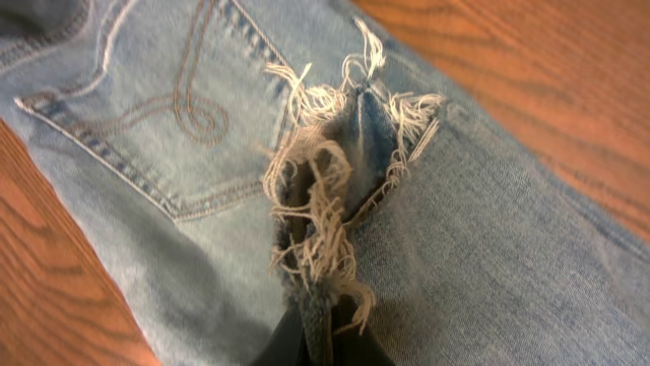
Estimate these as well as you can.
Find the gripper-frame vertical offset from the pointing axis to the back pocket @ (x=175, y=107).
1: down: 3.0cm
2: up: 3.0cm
2
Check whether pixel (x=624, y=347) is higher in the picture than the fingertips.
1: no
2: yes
1
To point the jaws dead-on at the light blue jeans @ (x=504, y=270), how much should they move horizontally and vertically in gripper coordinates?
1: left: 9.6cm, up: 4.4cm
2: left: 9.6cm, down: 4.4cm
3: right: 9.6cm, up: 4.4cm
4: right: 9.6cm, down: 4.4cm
4
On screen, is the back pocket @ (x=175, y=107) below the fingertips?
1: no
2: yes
1
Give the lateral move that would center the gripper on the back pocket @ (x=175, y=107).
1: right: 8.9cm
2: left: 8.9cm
2
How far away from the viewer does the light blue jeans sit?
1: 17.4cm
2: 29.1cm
1
